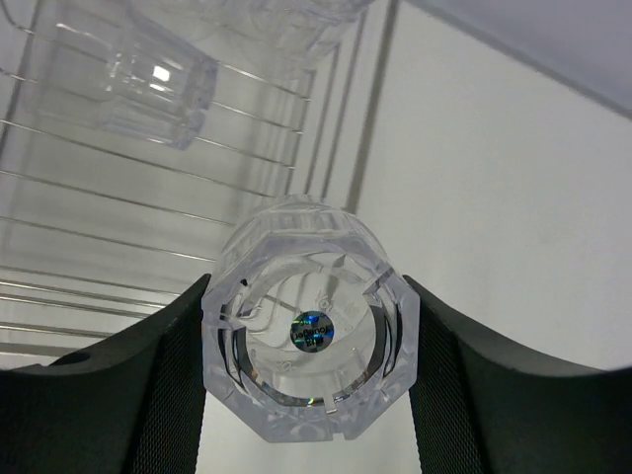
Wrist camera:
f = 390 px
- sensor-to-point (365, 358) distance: 11.7 centimeters
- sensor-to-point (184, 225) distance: 31.1 centimeters
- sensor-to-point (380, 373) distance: 11.6 centimeters
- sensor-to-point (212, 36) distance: 31.3 centimeters
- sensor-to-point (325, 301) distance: 11.5 centimeters
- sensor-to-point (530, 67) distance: 47.0 centimeters
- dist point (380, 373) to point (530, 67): 49.7 centimeters
